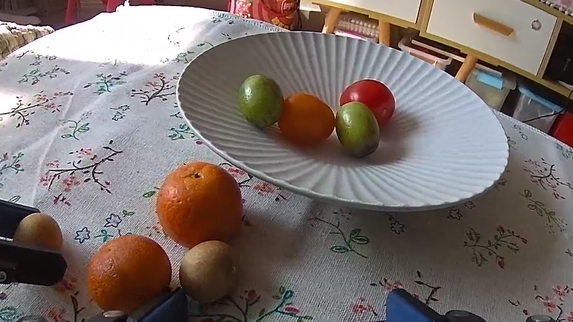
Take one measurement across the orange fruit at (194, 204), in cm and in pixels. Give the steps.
Real size: about 3.9 cm
Endpoints: (156, 210), (240, 197)
Apparent size = sqrt((240 - 156)^2 + (210 - 197)^2) = 85 px
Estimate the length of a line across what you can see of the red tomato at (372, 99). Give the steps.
Real size: about 3.6 cm
Endpoints: (347, 87), (394, 111)
Apparent size = sqrt((394 - 347)^2 + (111 - 87)^2) = 53 px
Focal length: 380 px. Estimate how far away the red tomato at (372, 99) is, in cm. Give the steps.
Depth = focal length * real size / apparent size = 380 * 3.6 / 53 = 25.8 cm
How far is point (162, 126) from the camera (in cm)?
24.6
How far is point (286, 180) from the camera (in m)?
0.158
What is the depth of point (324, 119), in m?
0.225
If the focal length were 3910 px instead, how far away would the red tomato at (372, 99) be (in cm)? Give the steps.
Depth = focal length * real size / apparent size = 3910 * 3.6 / 53 = 265.6 cm
